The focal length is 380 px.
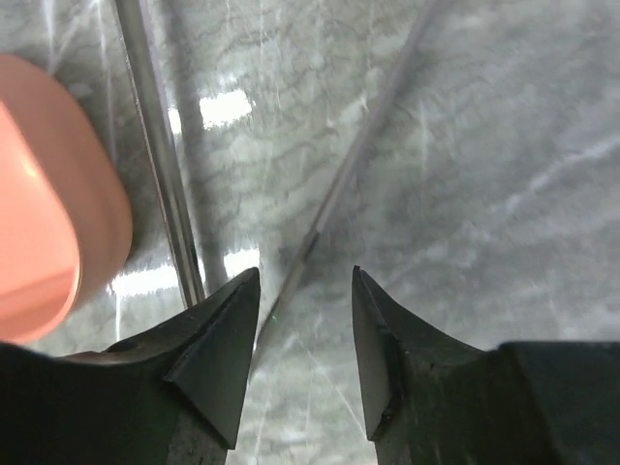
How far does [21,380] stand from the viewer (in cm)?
3.7

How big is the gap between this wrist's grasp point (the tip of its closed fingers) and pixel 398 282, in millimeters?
43

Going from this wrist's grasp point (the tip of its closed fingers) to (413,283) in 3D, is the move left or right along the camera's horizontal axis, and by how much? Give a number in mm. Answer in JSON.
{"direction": "right", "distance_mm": 46}

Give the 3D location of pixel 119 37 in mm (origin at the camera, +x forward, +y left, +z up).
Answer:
(139, 73, 71)

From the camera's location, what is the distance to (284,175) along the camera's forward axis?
0.152 meters

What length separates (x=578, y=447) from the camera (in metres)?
0.029

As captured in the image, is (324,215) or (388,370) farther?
(324,215)

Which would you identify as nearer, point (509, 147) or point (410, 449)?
point (410, 449)

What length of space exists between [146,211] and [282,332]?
0.260 ft

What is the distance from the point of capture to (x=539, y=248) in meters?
0.155

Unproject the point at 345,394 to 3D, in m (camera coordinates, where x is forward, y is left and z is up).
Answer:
(0.182, -0.013, -0.079)

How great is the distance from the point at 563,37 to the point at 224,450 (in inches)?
6.70

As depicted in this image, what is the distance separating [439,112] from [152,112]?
4.26 inches

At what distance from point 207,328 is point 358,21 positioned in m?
0.114

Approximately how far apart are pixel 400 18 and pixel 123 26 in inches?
3.90

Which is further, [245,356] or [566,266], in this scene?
[566,266]

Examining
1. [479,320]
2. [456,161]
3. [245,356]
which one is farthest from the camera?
[479,320]

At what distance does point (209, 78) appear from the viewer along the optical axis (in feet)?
0.467

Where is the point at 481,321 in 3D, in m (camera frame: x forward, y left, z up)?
(0.166, -0.072, -0.040)

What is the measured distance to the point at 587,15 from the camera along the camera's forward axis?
0.129 meters

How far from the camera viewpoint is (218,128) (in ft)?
0.484

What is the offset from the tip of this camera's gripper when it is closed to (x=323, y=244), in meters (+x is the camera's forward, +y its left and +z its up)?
(0.011, -0.008, 0.013)

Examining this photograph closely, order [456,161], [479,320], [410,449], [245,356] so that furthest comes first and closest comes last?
[479,320]
[456,161]
[245,356]
[410,449]

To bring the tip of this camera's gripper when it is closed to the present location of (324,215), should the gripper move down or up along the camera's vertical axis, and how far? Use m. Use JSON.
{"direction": "up", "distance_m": 0.025}

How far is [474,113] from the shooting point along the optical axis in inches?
5.54

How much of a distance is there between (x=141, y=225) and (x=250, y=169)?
54mm

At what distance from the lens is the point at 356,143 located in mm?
146
